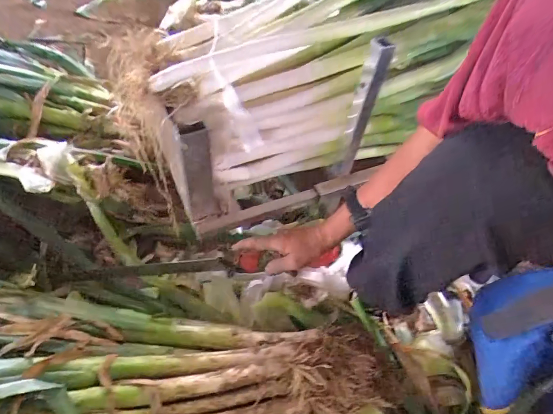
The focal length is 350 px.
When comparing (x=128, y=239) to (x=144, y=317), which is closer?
(x=144, y=317)

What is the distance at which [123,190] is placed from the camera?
68.4cm

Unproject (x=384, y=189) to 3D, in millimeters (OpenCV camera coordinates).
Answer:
(150, -24, 488)

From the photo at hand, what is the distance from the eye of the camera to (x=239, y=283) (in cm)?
66.7

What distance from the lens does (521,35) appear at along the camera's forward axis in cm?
21.1

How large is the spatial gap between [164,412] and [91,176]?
402 mm

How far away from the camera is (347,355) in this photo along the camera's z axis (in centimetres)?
49.5

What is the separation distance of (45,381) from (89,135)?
0.592m

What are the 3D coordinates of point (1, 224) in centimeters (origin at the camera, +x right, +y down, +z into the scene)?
(-54.7, 3.5, 69.4)

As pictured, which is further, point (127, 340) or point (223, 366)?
point (127, 340)

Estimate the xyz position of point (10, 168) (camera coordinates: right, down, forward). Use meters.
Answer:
(-0.486, -0.071, 0.638)

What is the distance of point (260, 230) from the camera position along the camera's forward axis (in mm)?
758

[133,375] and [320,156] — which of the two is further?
[320,156]

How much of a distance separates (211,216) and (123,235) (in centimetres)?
26.6

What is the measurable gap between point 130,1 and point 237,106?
6.471ft

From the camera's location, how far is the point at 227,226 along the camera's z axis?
564 mm

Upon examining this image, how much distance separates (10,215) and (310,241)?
60.9cm

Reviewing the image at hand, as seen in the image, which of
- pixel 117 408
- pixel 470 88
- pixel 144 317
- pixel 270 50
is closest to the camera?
pixel 470 88

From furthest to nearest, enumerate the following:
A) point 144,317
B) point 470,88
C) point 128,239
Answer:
point 128,239 → point 144,317 → point 470,88

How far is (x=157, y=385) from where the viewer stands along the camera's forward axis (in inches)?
17.64

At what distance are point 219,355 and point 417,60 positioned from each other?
54.8cm

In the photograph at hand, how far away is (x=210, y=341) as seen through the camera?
536mm

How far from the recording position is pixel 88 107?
862 millimetres
